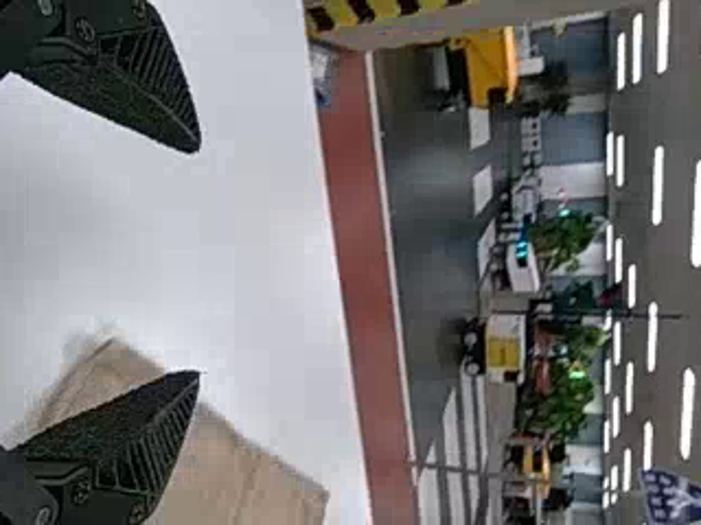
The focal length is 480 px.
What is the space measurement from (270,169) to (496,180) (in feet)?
28.25

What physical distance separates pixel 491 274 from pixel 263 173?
717.8 cm

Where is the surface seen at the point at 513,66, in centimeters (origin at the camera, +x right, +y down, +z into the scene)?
(148.5, -178.3, 419.1)

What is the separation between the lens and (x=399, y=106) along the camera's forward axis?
11.431ft

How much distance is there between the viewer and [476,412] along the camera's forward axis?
5949mm

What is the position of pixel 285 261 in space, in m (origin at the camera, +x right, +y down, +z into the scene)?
(-0.058, -0.001, 0.437)

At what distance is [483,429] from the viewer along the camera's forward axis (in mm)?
6372

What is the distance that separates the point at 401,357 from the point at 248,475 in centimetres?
311.8

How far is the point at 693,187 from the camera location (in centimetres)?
550.0

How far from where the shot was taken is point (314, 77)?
76.99 inches

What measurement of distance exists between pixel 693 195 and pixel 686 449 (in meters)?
3.29

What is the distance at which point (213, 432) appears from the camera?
342mm

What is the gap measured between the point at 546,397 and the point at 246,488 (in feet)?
34.66

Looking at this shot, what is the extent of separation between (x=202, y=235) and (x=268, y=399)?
0.508ft

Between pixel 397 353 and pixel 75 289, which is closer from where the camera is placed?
pixel 75 289

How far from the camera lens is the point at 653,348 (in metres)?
7.50

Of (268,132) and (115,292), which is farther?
(268,132)

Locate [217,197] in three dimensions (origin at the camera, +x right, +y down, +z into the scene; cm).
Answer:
(-9.6, -4.7, 35.4)

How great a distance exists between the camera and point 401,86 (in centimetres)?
357.0

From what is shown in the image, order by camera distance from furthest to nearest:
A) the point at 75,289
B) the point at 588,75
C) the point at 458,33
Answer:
the point at 588,75 → the point at 458,33 → the point at 75,289

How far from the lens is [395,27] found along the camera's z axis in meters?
2.15

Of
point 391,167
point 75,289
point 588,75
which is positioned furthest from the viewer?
point 588,75

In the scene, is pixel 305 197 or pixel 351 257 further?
pixel 351 257
